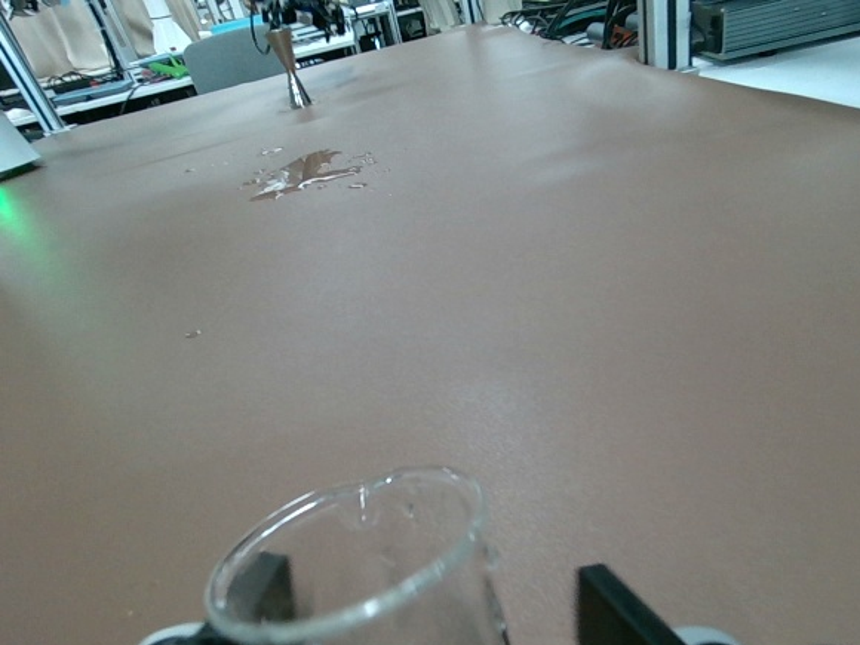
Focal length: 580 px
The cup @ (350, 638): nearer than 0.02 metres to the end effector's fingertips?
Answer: No
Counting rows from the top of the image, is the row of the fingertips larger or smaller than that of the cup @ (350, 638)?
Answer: Smaller
